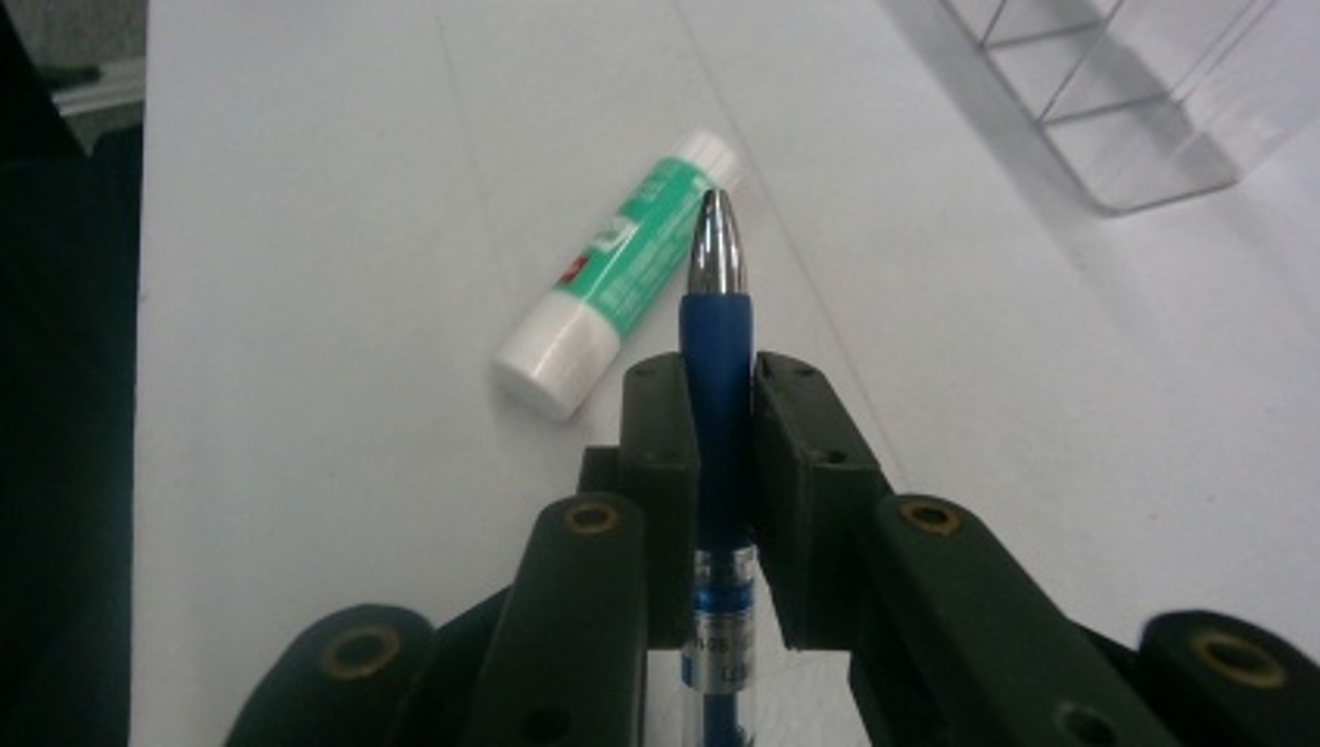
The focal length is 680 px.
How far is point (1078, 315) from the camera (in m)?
0.209
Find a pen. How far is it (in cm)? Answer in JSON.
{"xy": [717, 303], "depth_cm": 9.2}
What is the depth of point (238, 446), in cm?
18.5
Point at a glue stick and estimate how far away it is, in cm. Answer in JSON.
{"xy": [555, 353], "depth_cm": 17.3}
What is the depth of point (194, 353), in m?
0.197
